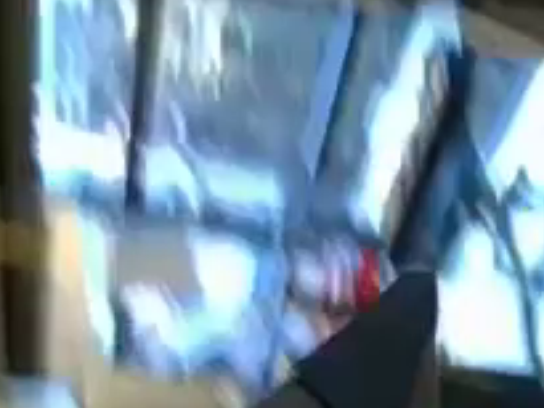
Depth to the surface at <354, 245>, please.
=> Maybe 3.4 metres.
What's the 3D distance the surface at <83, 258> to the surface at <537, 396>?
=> Looks like 1.9 metres.
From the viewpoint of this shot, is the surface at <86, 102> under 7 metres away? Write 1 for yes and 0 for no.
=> 1
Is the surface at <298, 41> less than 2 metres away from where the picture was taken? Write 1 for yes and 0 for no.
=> 0
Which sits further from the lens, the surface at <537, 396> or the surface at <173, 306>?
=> The surface at <173, 306>, it's more distant.
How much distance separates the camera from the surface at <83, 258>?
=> The camera is 3.5 metres from the surface at <83, 258>.
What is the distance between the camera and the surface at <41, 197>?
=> It's about 3.4 metres away.
